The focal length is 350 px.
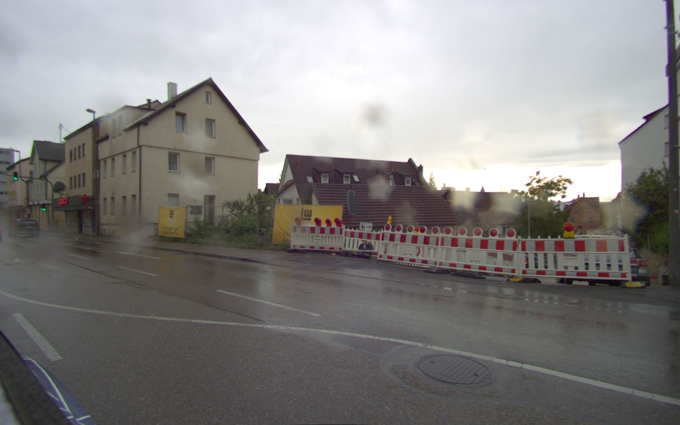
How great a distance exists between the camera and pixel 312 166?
1692 inches

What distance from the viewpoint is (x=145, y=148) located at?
23.7 m

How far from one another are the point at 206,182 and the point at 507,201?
39.6 m

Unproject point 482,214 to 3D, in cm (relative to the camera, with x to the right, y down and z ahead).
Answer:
(2198, 51, 5256)

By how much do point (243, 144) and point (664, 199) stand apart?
1267 inches

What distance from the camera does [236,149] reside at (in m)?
29.0

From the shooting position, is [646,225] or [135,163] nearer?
[135,163]

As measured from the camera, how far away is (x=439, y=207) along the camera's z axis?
28.0 meters

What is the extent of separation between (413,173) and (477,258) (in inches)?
1466

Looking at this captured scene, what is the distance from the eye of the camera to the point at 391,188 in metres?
28.3

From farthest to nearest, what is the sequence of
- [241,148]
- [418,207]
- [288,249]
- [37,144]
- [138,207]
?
[37,144] > [241,148] > [418,207] > [138,207] > [288,249]

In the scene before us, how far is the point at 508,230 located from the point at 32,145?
64825 millimetres

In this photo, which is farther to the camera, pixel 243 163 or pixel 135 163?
pixel 243 163

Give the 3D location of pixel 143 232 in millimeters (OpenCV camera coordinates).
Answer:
(-12757, 1342, 23564)

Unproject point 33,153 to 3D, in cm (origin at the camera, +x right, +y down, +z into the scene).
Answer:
(-3913, -726, 4596)

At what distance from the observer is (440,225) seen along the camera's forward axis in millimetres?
26286

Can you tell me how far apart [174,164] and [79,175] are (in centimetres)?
1546

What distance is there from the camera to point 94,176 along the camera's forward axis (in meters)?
28.8

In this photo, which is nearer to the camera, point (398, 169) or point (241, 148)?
point (241, 148)

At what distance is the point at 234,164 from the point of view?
28.9 m

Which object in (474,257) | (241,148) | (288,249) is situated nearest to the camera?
(474,257)

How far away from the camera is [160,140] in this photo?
2435 centimetres

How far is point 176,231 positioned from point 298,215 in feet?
30.6
